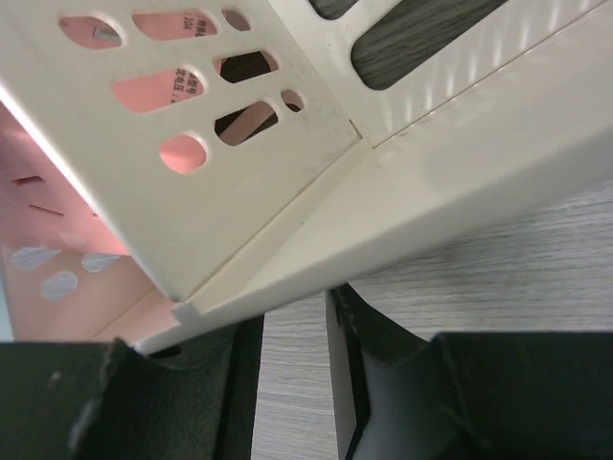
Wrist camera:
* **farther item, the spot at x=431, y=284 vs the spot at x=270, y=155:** The spot at x=431, y=284
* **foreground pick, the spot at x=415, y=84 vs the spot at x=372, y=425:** The spot at x=372, y=425
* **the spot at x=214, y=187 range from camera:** 6.8 cm
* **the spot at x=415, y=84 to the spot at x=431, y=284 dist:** 7.0 cm
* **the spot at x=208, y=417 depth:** 5.7 cm
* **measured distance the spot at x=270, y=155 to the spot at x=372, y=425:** 5.7 cm
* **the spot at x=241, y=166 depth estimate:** 7.5 cm
